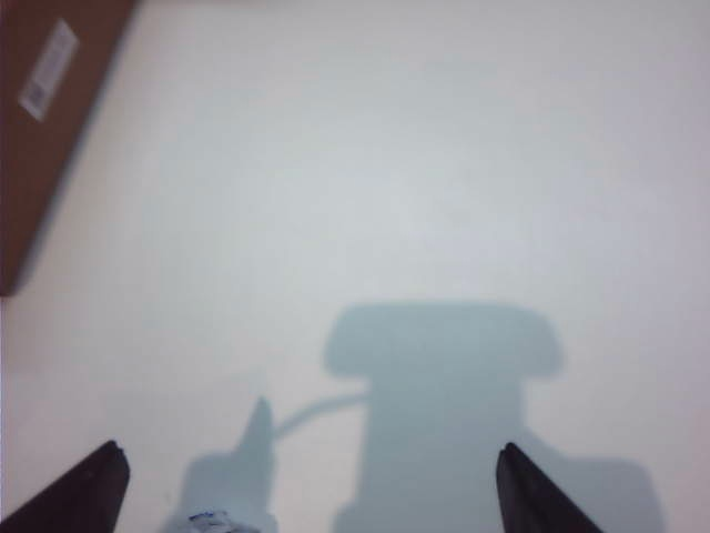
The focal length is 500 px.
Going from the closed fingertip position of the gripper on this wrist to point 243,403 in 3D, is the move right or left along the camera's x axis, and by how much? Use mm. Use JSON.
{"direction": "left", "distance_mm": 34}

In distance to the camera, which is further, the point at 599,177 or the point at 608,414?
the point at 599,177

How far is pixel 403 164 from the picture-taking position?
0.707 feet

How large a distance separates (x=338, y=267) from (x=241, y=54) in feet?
0.38

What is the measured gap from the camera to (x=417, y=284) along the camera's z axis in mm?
197

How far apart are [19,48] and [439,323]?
18.5 centimetres

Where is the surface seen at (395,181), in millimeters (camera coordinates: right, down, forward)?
(14, -35, 213)

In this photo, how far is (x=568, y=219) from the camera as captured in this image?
8.02 inches

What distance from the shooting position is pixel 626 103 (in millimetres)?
221

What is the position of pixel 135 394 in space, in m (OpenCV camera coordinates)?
(-0.084, 0.048, 0.188)

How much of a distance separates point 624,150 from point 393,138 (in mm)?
97

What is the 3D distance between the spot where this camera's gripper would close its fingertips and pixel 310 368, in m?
0.09

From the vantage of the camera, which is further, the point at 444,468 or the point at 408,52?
the point at 408,52

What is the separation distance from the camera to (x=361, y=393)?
184 mm

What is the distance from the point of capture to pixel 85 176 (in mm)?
220

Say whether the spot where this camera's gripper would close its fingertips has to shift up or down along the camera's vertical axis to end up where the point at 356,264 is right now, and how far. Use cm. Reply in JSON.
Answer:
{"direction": "up", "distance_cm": 3.7}

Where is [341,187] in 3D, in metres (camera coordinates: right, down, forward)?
(-0.009, -0.033, 0.213)

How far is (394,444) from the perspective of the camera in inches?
7.01

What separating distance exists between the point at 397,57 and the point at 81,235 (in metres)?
0.16

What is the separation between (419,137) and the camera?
220mm

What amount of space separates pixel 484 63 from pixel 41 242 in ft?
0.68

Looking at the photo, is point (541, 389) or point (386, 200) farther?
point (386, 200)

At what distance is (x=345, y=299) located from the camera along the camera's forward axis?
7.74 inches

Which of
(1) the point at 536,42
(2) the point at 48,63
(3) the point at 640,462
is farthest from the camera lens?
(1) the point at 536,42

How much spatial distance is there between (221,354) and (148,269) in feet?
0.16

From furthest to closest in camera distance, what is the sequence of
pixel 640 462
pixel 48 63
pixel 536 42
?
pixel 536 42 > pixel 48 63 > pixel 640 462

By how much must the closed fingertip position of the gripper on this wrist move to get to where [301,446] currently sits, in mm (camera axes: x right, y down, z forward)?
(-12, 27, 83)
